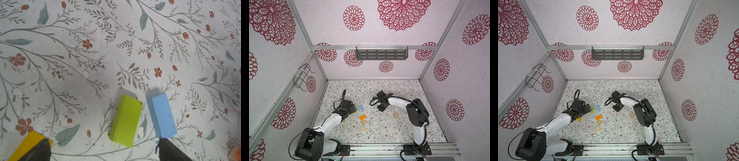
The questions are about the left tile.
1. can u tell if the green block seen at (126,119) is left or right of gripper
right
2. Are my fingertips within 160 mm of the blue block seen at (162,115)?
yes
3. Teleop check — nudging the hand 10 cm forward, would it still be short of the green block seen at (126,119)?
no
